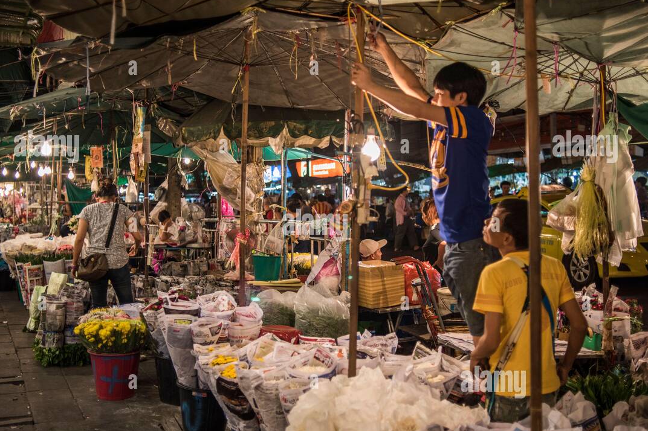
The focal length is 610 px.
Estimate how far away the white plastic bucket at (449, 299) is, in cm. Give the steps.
Opposite edges: (442, 287), (450, 313)
Real size ≈ 32.7 cm
Size in the image = √((450 - 442)² + (313 - 287)²) = 27 px
Depth = focal length × real size / size in the image = 610 × 32.7 / 27 = 738.8 cm
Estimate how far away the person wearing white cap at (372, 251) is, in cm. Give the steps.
Opposite edges: (359, 244), (386, 244)
Real size ≈ 34.3 cm
Size in the image = 386 - 359 = 27 px
Depth = focal length × real size / size in the image = 610 × 34.3 / 27 = 774.9 cm
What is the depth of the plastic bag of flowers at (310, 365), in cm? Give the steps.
Opposite edges: (291, 363), (336, 363)
Real size ≈ 30.3 cm
Size in the image = 336 - 291 = 45 px
Depth = focal length × real size / size in the image = 610 × 30.3 / 45 = 410.7 cm
